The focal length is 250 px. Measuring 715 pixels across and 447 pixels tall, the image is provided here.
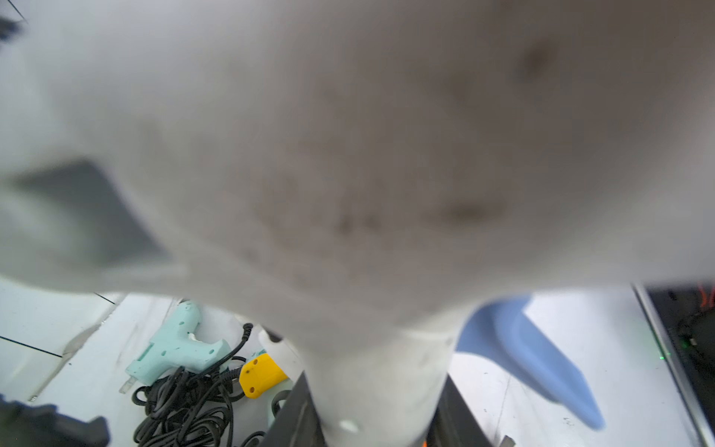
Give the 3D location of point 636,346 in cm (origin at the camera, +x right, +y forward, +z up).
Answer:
(28.4, 26.5, -12.2)

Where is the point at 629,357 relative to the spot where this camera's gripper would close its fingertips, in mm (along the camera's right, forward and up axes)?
(272, 165, -80)

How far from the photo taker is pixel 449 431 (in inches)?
2.14

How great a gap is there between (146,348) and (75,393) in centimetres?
9.9

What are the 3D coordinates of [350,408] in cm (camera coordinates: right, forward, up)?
(-0.4, 5.9, -4.1)

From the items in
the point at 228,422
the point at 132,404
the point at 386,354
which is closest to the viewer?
the point at 386,354

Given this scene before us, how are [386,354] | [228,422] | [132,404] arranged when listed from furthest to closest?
[132,404] > [228,422] > [386,354]

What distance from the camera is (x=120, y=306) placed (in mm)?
359

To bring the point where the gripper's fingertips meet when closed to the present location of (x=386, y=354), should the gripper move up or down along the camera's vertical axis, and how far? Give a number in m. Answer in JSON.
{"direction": "up", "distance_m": 0.023}

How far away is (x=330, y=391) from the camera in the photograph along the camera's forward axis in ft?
0.20

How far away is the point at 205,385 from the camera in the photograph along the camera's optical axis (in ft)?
0.87

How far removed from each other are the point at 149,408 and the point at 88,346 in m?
0.16

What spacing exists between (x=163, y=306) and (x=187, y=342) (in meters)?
0.09

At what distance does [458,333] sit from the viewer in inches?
2.37

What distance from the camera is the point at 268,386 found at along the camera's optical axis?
259 mm

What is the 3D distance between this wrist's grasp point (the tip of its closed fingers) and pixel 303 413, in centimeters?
4.2

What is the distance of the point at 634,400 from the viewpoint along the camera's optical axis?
23.8 centimetres

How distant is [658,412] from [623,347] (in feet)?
0.18

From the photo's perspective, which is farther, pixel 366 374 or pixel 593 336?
pixel 593 336

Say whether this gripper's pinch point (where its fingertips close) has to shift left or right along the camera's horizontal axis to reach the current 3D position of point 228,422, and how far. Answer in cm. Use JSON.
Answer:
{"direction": "left", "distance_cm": 14.1}

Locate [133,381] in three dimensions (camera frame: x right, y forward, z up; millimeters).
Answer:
(-277, 295, -174)

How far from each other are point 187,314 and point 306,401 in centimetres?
35.2

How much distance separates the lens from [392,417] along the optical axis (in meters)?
0.06

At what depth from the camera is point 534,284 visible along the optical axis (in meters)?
0.06

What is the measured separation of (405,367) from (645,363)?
355mm

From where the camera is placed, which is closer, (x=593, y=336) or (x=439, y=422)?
(x=439, y=422)
